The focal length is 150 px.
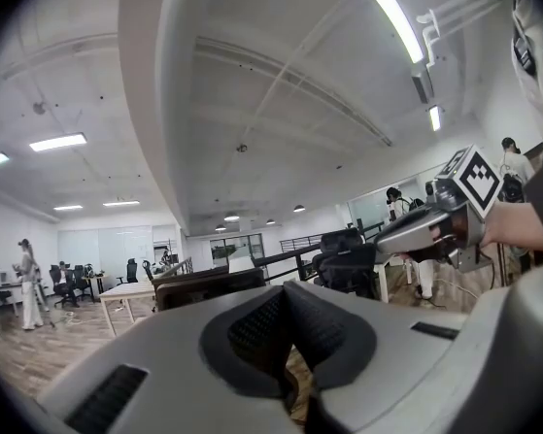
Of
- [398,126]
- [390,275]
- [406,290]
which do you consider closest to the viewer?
[406,290]

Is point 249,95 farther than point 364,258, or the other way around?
point 249,95

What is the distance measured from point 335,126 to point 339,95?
997 mm

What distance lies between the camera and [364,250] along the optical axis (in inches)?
38.09

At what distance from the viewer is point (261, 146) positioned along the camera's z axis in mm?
3140

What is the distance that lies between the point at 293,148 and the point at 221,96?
206.9cm

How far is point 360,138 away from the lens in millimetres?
3274

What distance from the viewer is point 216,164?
342.5 cm

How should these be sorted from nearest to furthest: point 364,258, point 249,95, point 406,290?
point 364,258 < point 406,290 < point 249,95

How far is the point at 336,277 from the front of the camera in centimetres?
106.4

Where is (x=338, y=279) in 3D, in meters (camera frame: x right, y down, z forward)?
(0.534, 0.504, 1.065)

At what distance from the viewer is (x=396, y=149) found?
3.44 metres

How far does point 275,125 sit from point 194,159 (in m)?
1.96

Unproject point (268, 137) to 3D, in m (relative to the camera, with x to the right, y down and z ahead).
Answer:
(-0.072, -1.708, 2.903)

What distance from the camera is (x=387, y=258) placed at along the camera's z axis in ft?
4.06

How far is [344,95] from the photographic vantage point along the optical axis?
185.6cm

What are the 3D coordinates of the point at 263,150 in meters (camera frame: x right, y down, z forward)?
(-0.193, -1.581, 3.317)

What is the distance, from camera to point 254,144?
303.9cm

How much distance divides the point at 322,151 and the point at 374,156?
2022 millimetres

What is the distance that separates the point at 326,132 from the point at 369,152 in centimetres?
222.2

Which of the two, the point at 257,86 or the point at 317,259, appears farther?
the point at 257,86

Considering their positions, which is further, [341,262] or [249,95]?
[249,95]

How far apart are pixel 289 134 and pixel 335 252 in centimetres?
280.6
